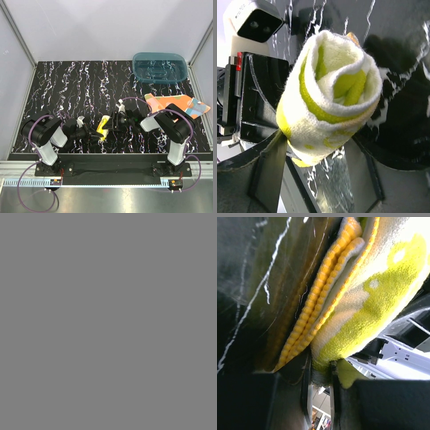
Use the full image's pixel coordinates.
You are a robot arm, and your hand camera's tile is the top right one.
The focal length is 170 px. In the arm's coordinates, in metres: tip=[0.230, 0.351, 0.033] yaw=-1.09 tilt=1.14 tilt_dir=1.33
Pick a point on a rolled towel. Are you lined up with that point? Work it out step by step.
Rolled towel: at (329, 97)
Going straight down, the gripper lands at: (338, 125)
Offset right in the image ≈ 0.057 m, after correcting for the viewing angle (in raw pixels, the point is left of the landing spot)
Offset up in the image ≈ 0.039 m
Image right, in the arm's axes = (cos(yaw), sin(yaw)) = (cos(-1.09), sin(-1.09)) = (0.462, -0.887)
Image up, in the arm's axes = (-sin(yaw), cos(yaw)) = (0.887, 0.462)
Move = offset right × image right + offset up × image up = 0.057 × (0.462, -0.887) + 0.039 × (0.887, 0.462) = (0.061, -0.033) m
Target = tip + move = (0.230, 0.351) + (0.061, -0.033) = (0.291, 0.318) m
Length of the move = √(0.061² + (-0.033)²) = 0.069 m
Lined up (within 0.02 m)? 0.069 ≥ 0.02, so no
